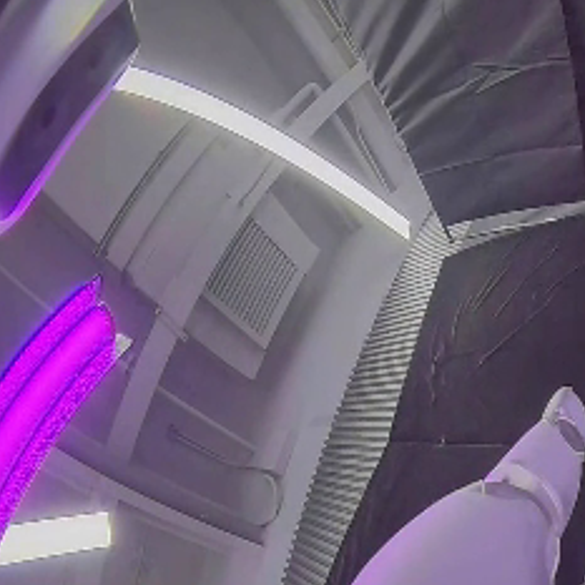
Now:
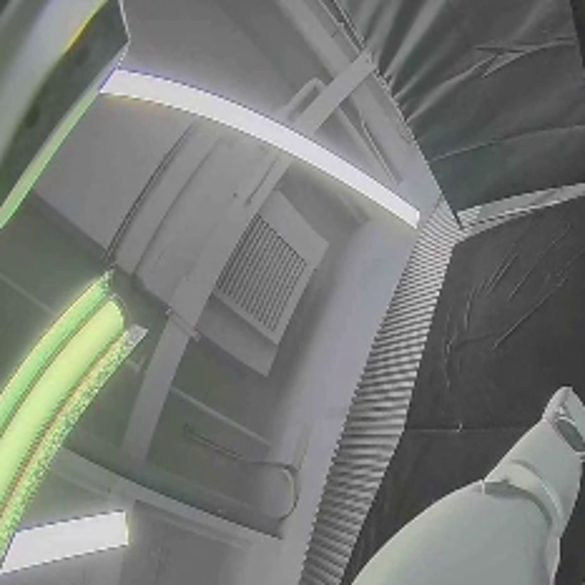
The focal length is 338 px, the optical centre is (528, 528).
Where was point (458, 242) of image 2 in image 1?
[447, 255]
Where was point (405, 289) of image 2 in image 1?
[394, 300]
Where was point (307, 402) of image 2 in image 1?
[293, 409]
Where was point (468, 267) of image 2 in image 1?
[456, 281]
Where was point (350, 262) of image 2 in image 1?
[340, 269]
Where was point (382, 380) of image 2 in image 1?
[368, 390]
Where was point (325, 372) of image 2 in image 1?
[311, 380]
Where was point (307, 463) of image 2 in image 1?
[291, 470]
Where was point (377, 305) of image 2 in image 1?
[366, 314]
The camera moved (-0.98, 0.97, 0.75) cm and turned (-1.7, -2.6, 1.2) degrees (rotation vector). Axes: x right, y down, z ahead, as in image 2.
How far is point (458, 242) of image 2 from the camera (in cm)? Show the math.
Match in image 1: (447, 255)
Lens distortion: too large to triangulate
Depth by eye: about 132.3 cm
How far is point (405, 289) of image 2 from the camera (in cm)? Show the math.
Match in image 1: (394, 300)
Lens distortion: too large to triangulate
Depth by eye: about 145.2 cm
